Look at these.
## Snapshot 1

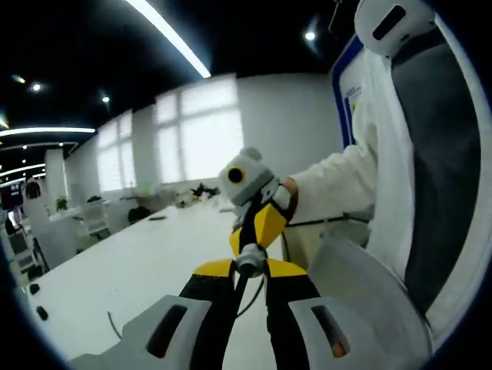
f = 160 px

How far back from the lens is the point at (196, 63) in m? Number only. 1.63
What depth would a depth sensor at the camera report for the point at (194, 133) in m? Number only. 2.49
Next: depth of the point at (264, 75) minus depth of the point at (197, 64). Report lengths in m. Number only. 0.56
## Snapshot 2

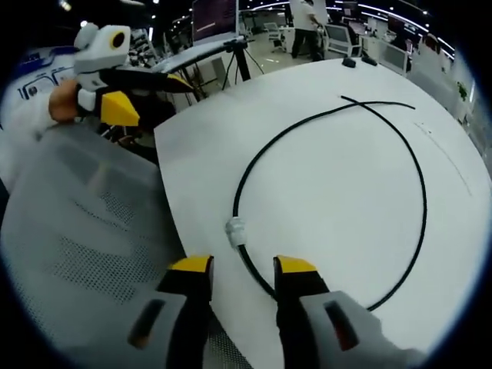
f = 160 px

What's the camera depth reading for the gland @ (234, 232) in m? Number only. 0.17
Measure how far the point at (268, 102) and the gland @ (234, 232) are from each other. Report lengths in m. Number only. 0.30
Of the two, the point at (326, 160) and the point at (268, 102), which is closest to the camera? point at (326, 160)
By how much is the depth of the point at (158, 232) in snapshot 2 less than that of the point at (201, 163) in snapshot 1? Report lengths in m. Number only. 2.35
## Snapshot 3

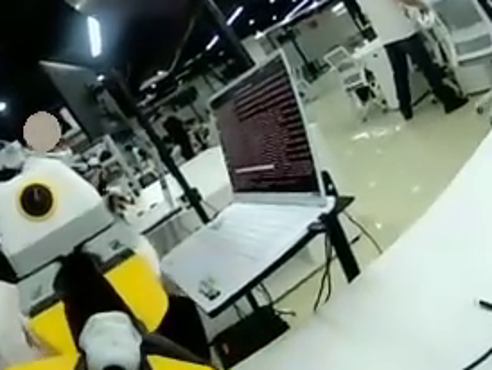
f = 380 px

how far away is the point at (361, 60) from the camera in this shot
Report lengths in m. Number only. 4.18
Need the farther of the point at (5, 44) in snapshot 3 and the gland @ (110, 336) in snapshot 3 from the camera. point at (5, 44) in snapshot 3
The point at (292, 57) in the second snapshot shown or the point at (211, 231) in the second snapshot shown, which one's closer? point at (211, 231) in the second snapshot shown
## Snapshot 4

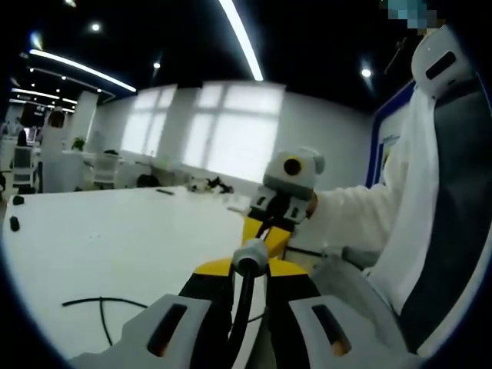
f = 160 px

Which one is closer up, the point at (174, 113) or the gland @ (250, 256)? gland @ (250, 256)
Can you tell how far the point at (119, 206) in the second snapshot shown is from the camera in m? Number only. 0.18
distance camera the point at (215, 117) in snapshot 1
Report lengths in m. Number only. 2.42
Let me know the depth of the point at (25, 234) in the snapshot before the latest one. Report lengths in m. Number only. 0.21
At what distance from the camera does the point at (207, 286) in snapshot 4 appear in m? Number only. 0.07
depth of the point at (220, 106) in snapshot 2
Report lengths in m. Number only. 0.37
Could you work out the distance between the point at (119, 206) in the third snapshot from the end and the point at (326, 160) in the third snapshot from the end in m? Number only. 0.31
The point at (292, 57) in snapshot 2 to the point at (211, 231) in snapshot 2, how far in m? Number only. 4.16
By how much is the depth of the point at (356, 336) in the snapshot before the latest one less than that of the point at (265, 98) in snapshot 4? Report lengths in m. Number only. 1.94
